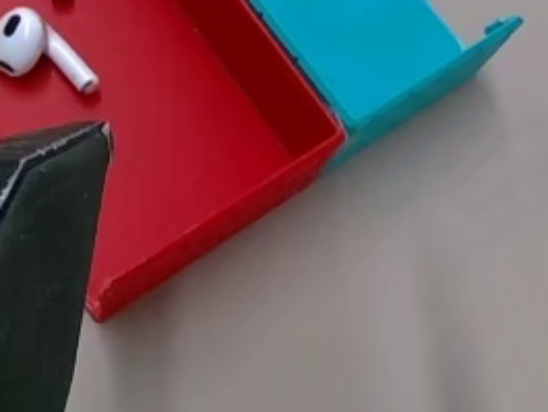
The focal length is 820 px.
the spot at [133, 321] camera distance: 0.21 meters
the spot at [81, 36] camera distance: 0.24 meters
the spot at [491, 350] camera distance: 0.24 meters
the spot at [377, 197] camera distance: 0.24 meters
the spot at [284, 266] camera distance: 0.23 meters
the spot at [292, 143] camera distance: 0.23 meters
